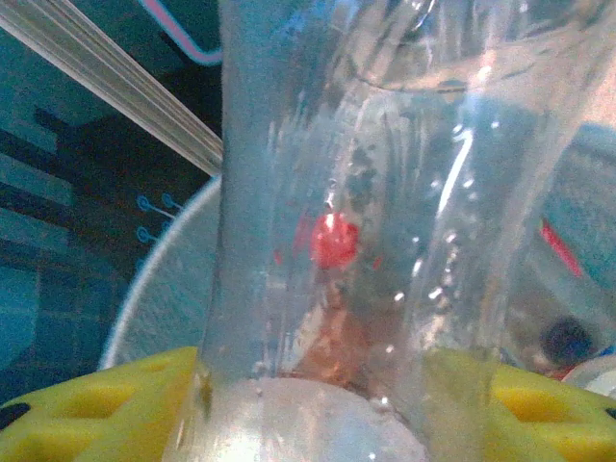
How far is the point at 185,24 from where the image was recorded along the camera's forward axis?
14.53 inches

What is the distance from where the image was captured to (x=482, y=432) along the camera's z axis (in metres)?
0.063

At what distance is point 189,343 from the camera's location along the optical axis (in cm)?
21.4

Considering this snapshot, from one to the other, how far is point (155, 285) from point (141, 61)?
12.60 inches

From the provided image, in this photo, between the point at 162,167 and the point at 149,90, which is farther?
the point at 162,167

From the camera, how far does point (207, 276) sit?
21.0cm

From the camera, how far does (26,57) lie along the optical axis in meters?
0.316

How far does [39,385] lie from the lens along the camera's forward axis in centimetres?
26.3

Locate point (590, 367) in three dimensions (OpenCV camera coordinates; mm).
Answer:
(98, 48, 129)

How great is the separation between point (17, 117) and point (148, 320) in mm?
230

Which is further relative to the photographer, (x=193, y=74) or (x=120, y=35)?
(x=193, y=74)

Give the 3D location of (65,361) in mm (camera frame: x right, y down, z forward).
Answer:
(-186, 100, 284)

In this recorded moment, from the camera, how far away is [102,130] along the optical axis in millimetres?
379

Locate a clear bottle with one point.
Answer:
(385, 241)

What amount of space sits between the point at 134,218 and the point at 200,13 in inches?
8.49

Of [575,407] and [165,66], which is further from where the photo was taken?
[165,66]

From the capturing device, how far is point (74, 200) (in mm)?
328

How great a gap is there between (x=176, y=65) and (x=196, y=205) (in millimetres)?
301
